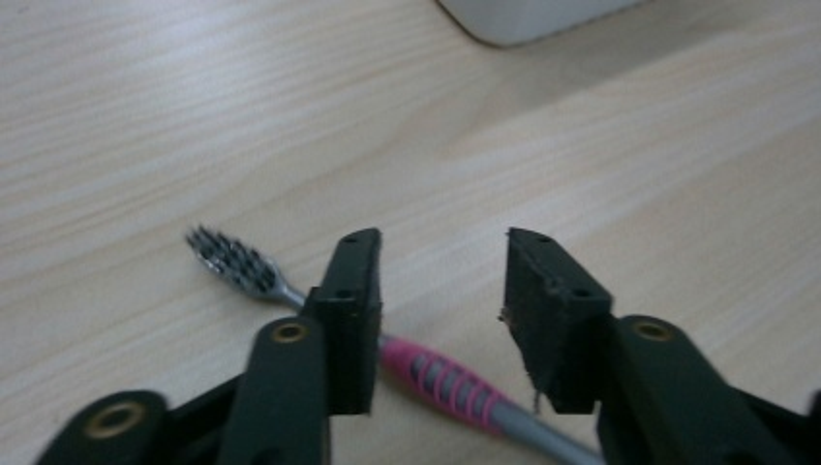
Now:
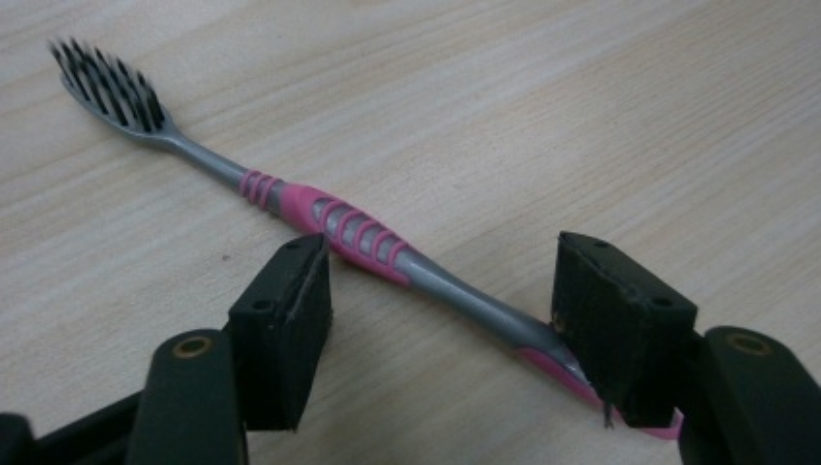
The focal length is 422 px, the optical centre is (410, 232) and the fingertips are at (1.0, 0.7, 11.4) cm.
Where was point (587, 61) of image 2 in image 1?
[643, 203]
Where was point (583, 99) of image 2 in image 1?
[645, 237]
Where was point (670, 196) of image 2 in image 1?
[737, 327]
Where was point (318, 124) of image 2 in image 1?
[416, 261]
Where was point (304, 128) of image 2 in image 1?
[404, 264]
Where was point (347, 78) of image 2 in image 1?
[440, 219]
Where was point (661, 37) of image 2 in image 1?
[704, 183]
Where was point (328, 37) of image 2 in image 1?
[423, 184]
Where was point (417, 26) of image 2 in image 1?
[497, 174]
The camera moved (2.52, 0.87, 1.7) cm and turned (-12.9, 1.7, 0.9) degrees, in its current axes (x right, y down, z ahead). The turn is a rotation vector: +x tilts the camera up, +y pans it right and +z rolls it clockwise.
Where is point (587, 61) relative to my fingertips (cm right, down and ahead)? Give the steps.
In image 1: (643, 203)
Lens distortion: small
Corrected for the turn = (643, 203) rotated by (12.9, -1.7, -0.9) degrees = (635, 102)
Disparity in x = 635 - 587 = 48 px
Pixels from centre = 635 - 410 = 225 px
Depth = (focal length × move right - pixels from centre × move ahead) / disparity = (422 × 2.52 - 225 × 1.7) / 48 = (1063.44 - 382.5) / 48 = 680.94 / 48 = 14.2 cm
Right of the camera = (x - centre x) × depth / focal length = (587 - 410) × 14.2 / 422 = 6.0 cm
Down from the camera = (y - centre y) × depth / focal length = (61 - 232) × 14.2 / 422 = -5.8 cm
From the fingertips = (right, down, depth) - fingertips = (6.0, -5.8, 14.2) - (1.0, 0.7, 11.4) = (5.0, -6.5, 2.8) cm
Between the fingers? no
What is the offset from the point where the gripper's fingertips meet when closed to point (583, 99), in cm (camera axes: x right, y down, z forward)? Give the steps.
In image 1: (645, 237)
Lens distortion: small
Corrected for the turn = (645, 237) rotated by (12.9, -1.7, -0.9) degrees = (633, 138)
Disparity in x = 633 - 583 = 50 px
Pixels from centre = 633 - 410 = 223 px
Depth = (focal length × move right - pixels from centre × move ahead) / disparity = (422 × 2.52 - 223 × 1.7) / 50 = (1063.44 - 379.1) / 50 = 684.34 / 50 = 13.7 cm
Right of the camera = (x - centre x) × depth / focal length = (583 - 410) × 13.7 / 422 = 5.6 cm
Down from the camera = (y - centre y) × depth / focal length = (99 - 232) × 13.7 / 422 = -4.3 cm
From the fingertips = (right, down, depth) - fingertips = (5.6, -4.3, 13.7) - (1.0, 0.7, 11.4) = (4.6, -5.0, 2.3) cm
Between the fingers? no
